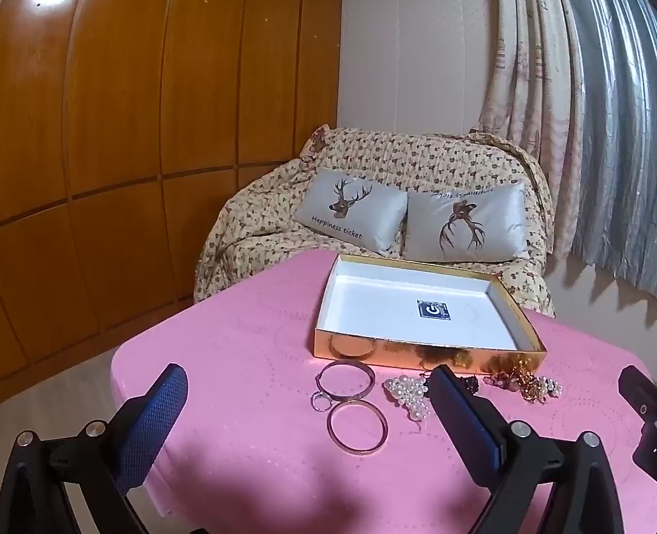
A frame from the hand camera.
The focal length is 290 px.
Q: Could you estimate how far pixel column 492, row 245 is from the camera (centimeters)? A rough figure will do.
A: That's 74 centimeters.
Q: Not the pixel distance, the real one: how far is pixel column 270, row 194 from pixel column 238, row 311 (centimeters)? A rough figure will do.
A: About 82 centimeters.
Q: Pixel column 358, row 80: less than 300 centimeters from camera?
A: Yes.
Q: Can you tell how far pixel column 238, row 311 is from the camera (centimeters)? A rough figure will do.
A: 34 centimeters or so.
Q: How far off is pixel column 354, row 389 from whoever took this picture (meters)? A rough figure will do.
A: About 0.24 meters.
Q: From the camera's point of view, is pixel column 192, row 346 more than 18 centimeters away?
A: Yes.
